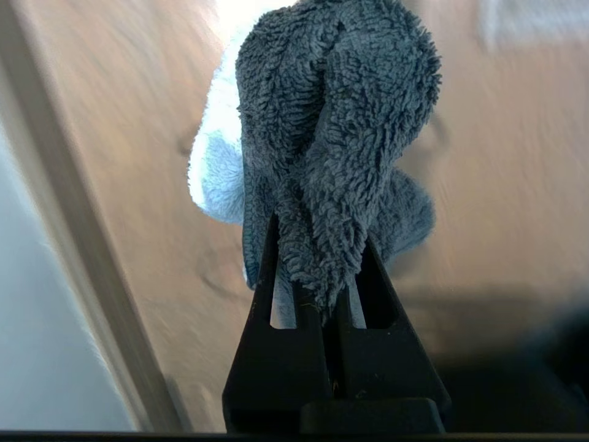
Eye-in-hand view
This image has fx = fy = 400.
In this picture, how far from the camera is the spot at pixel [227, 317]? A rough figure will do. 53 cm
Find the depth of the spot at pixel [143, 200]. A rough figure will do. 45 cm
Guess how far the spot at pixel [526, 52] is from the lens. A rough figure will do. 36 cm
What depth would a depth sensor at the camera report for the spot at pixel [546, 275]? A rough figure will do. 47 cm
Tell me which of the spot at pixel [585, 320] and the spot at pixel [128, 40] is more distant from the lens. the spot at pixel [585, 320]
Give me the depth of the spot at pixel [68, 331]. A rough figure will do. 42 cm
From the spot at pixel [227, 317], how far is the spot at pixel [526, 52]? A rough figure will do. 44 cm
